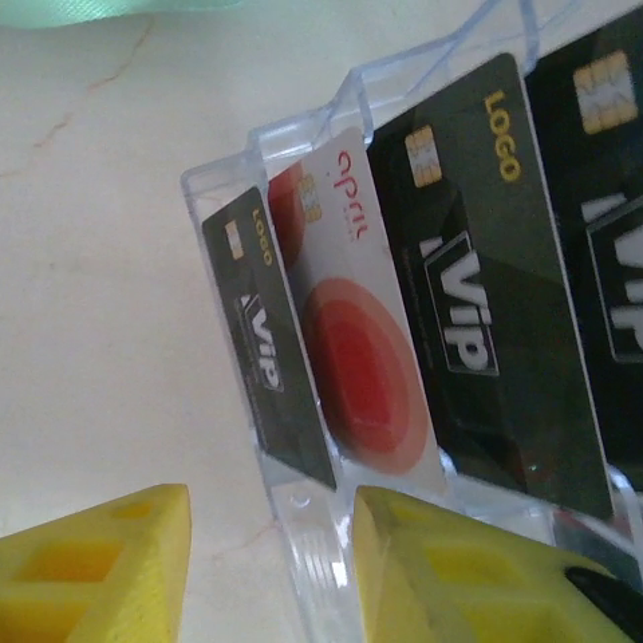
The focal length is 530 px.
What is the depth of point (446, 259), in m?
0.110
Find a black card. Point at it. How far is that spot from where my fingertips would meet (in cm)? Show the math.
Where the fingertips would meet: at (272, 509), depth ≈ 9.4 cm
Black card: at (460, 184), depth ≈ 10.2 cm
Ahead = object depth - fingertip depth = 10.2 - 9.4 = 0.8 cm
Right of the fingertips ≈ 3.6 cm
Down from the fingertips ≈ -6.0 cm
Straight-line distance = sqrt(ahead^2 + right^2 + down^2) = sqrt(0.8^2 + 3.6^2 + (-6.0)^2) = 7.0 cm
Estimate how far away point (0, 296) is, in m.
0.197
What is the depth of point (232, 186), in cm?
18.3
